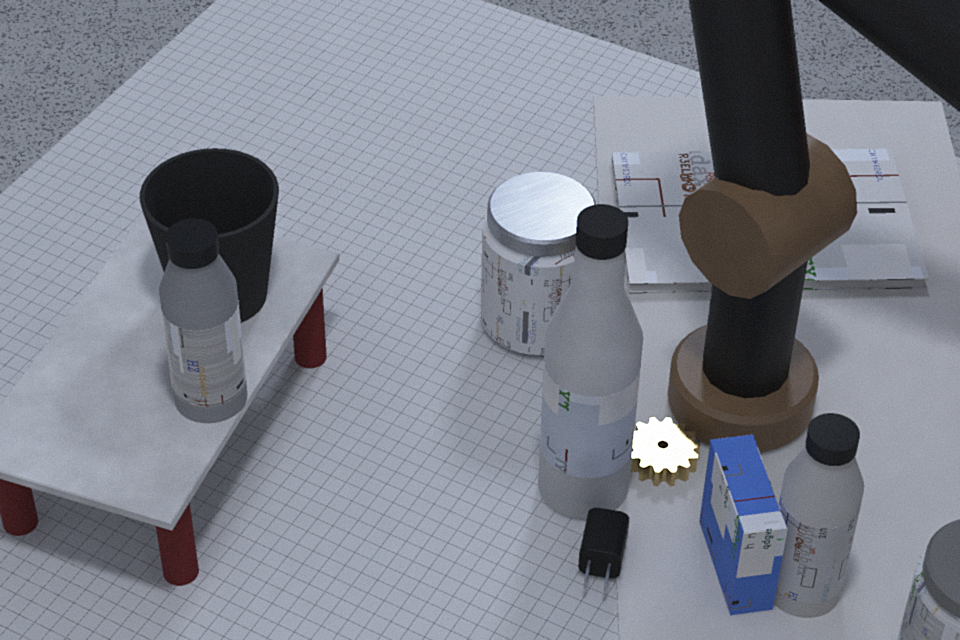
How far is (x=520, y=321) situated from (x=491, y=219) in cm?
7.8

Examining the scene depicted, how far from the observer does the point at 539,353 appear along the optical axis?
1394mm

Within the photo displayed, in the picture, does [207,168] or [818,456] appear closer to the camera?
[818,456]

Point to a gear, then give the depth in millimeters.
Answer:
[664, 452], 1317 millimeters

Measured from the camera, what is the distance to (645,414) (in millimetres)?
1361

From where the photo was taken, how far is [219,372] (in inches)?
47.77

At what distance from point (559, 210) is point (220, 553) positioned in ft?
1.057

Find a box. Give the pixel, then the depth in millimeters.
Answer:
(742, 524), 1187 millimeters

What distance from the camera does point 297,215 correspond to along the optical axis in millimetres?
1507

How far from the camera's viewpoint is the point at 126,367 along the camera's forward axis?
1.275 m

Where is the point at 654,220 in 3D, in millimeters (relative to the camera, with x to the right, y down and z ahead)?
(130, -74, 1489)

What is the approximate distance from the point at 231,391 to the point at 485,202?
356mm

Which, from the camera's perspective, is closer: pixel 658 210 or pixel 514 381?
pixel 514 381

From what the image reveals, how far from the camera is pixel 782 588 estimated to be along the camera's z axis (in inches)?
48.39

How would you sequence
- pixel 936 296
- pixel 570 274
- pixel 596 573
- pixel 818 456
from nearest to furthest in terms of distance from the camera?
pixel 818 456 < pixel 596 573 < pixel 570 274 < pixel 936 296

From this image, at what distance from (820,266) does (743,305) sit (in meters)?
0.205

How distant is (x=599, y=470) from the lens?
1262mm

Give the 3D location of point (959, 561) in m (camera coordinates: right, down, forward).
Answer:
(0.269, 0.135, 1.118)

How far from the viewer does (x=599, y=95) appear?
1.617m
